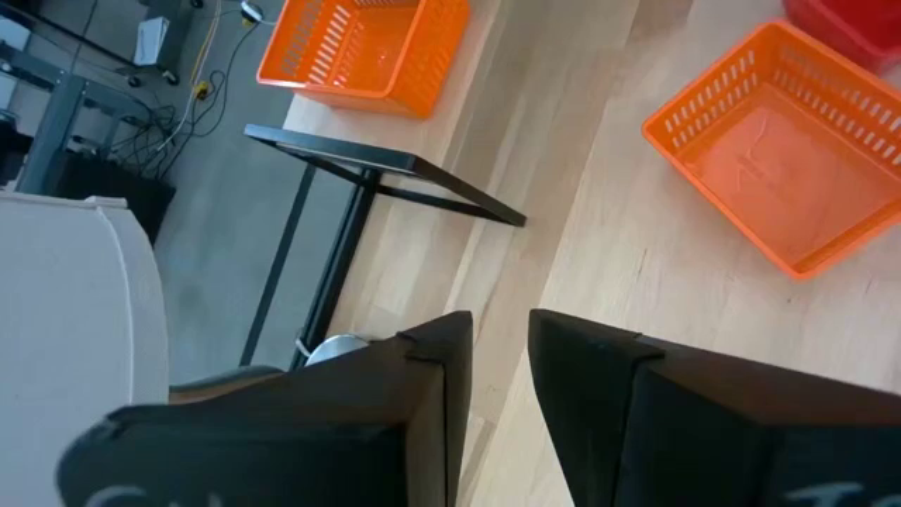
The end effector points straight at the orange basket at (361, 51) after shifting 91 mm to the left and 89 mm up.
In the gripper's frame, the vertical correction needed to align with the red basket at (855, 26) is 101 mm up.
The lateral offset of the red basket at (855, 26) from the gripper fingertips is 274 mm to the right.
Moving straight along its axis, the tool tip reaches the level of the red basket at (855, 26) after 263 mm.
